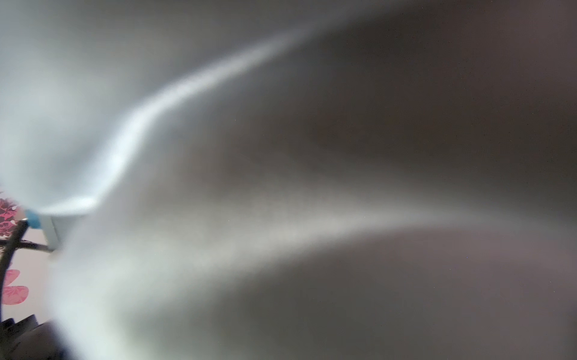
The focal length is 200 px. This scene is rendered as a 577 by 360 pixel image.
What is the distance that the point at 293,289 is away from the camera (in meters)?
0.067

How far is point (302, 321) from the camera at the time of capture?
67mm

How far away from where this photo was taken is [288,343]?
91 millimetres

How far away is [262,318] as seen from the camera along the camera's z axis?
0.070 metres

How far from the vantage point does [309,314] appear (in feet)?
0.211

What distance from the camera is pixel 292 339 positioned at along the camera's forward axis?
0.299ft

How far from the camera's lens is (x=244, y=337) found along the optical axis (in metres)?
0.073

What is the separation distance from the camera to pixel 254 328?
0.215 feet
